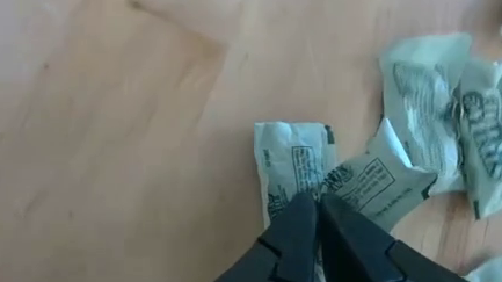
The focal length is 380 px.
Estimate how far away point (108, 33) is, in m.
0.112
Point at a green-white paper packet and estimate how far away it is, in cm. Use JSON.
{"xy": [495, 168], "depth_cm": 12.6}
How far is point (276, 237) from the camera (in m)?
0.078
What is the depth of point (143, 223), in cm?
10.5
